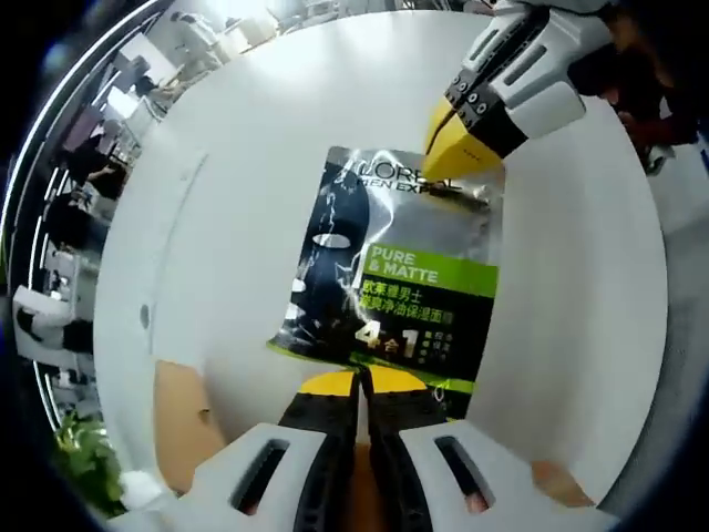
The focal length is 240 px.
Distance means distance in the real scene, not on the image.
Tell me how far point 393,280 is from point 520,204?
10.2 centimetres

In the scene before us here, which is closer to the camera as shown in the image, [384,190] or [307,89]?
[384,190]

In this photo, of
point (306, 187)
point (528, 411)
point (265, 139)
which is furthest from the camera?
point (265, 139)

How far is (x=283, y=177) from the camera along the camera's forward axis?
18.9 centimetres

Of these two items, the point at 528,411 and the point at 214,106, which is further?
the point at 214,106

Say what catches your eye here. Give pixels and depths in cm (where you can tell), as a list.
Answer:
- shoe box (183, 427)
- white round worktop (233, 166): 21.9 cm
- flat foil sachet (390, 272): 14.1 cm

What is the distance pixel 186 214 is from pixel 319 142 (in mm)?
190

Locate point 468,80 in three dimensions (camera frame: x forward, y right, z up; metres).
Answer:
(0.081, 0.053, 0.092)

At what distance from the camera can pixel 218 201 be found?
21.0 centimetres

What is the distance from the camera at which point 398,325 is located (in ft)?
0.431

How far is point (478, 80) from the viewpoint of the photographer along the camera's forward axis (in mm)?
75

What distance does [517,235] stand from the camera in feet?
0.414

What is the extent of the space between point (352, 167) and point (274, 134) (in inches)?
4.67

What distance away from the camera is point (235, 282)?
0.576ft

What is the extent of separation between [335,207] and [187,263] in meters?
0.180

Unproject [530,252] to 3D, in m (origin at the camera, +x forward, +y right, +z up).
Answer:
(0.121, 0.106, 0.008)

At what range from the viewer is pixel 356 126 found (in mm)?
183

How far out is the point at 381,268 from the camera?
0.142 metres
